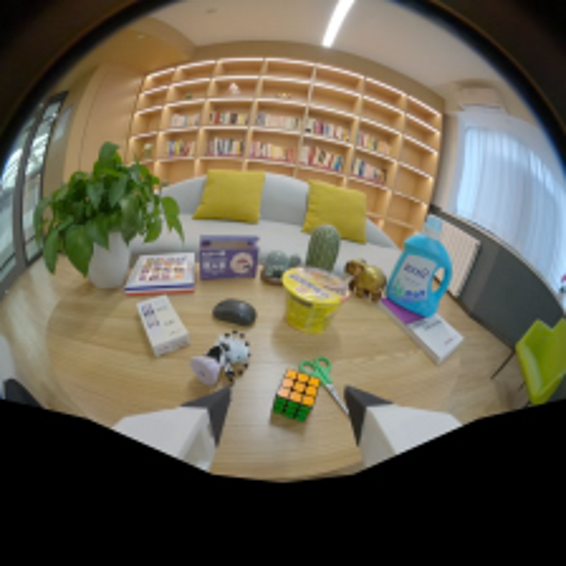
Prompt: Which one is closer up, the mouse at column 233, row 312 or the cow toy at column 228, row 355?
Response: The cow toy

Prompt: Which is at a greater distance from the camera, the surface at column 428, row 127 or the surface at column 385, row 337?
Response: The surface at column 428, row 127

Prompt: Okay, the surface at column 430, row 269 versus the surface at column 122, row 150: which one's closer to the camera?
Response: The surface at column 430, row 269

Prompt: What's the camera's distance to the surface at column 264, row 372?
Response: Roughly 0.356 m

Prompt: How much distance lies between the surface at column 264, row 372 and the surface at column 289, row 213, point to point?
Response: Roughly 1.206 m

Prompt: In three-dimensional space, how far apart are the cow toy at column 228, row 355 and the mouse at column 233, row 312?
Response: Roughly 0.126 m

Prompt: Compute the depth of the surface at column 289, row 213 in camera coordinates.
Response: Roughly 1.391 m

